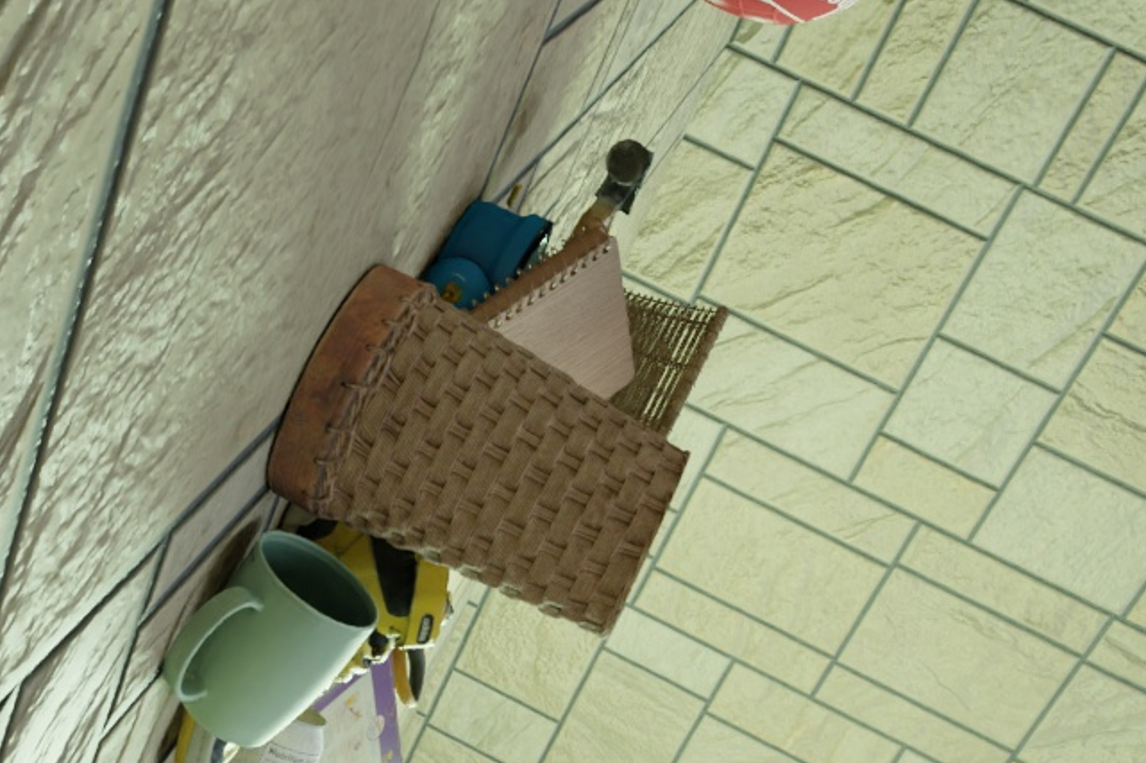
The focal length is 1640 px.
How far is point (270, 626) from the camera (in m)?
0.885
